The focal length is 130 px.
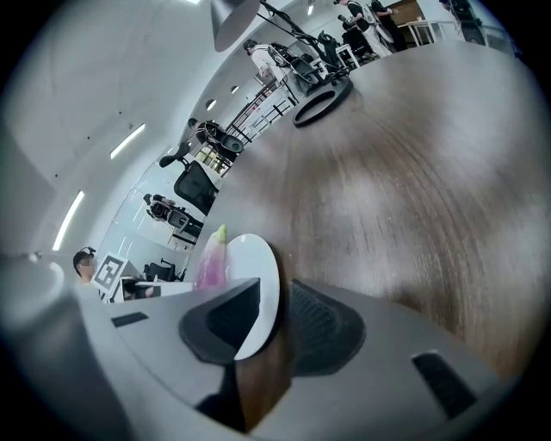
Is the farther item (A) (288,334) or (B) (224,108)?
(B) (224,108)

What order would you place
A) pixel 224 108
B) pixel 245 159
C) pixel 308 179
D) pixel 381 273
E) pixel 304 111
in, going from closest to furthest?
1. pixel 381 273
2. pixel 308 179
3. pixel 304 111
4. pixel 245 159
5. pixel 224 108

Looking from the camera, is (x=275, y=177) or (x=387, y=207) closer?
(x=387, y=207)

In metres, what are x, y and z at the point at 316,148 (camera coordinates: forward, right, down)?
(0.189, 0.065, -0.110)

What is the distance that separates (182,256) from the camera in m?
3.232

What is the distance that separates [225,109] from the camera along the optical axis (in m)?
3.135

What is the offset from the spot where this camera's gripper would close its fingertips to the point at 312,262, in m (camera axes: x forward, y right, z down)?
(0.003, 0.040, -0.014)

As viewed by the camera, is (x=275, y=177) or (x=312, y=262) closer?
(x=312, y=262)

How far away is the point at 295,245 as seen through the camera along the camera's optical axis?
0.432 feet

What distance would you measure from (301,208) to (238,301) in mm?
115

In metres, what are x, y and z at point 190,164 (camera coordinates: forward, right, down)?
(1.106, -0.833, -0.518)

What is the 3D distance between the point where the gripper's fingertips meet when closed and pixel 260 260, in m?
0.039

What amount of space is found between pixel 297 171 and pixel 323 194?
0.075 m

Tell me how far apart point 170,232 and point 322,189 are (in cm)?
426.2

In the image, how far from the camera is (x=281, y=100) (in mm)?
2020

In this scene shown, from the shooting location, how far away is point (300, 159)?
0.206m

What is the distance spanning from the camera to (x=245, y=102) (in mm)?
3051

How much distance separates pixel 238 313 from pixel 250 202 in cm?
20.6

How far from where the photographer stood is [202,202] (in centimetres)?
119.4

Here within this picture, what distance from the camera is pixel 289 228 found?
149mm

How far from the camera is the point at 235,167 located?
1.801 ft

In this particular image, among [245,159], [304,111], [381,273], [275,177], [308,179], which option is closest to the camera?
[381,273]

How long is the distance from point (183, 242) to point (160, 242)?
0.664 m

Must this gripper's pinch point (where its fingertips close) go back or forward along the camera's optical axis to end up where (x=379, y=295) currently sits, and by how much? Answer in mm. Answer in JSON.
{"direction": "back", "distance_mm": 44}

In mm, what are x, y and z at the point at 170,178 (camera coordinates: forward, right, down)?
(3211, -3118, -1159)

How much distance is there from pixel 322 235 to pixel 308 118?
269 mm

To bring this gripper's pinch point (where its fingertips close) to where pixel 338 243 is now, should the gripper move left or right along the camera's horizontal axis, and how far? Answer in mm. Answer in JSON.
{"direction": "right", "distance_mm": 60}
